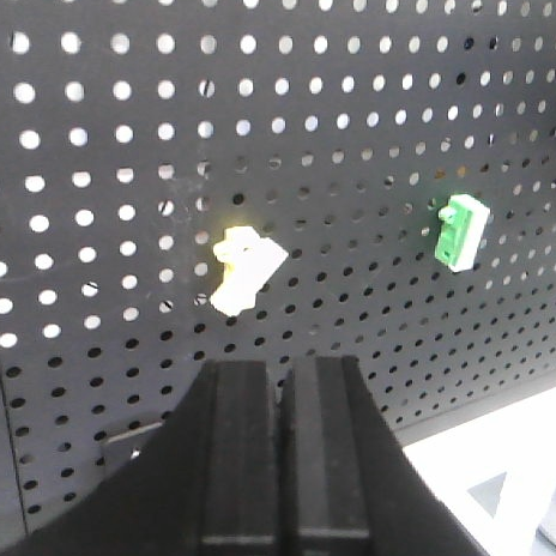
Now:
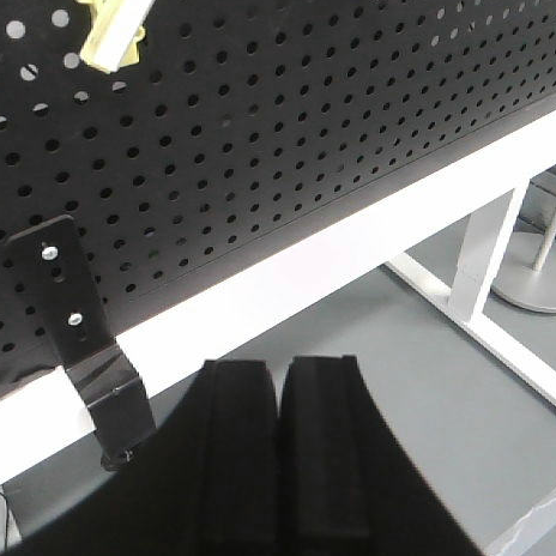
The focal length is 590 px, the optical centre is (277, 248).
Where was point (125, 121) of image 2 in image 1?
[228, 348]
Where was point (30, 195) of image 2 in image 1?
[136, 404]
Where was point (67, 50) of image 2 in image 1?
[199, 292]
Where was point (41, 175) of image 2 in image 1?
[150, 387]
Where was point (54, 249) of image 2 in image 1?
hidden
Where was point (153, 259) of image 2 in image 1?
hidden
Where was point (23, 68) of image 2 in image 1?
[162, 303]
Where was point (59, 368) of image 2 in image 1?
out of view
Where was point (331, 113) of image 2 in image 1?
[402, 353]
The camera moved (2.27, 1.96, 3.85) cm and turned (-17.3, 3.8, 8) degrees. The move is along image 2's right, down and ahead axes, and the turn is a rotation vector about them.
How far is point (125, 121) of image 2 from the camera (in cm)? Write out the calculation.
In image 1: (228, 348)
Lens distortion: small
Corrected for the turn = (228, 348) rotated by (17.3, -3.8, -8) degrees = (191, 178)
Parallax in x = 191 - 125 = 66 px
Pixels from centre = 191 - 277 = -86 px
Depth = (focal length · move right - pixels from centre · move ahead) / parallax = (590 · 2.27 - (-86) · 3.85) / 66 = (1339.3 - (-331.1)) / 66 = 1670.4 / 66 = 25.3 cm
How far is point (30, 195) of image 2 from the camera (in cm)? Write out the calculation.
In image 1: (136, 404)
Lens distortion: small
Corrected for the turn = (136, 404) rotated by (17.3, -3.8, -8) degrees = (110, 244)
Parallax in x = 110 - 30 = 80 px
Pixels from centre = 110 - 277 = -167 px
Depth = (focal length · move right - pixels from centre · move ahead) / parallax = (590 · 2.27 - (-167) · 3.85) / 80 = (1339.3 - (-642.95)) / 80 = 1982.25 / 80 = 24.8 cm
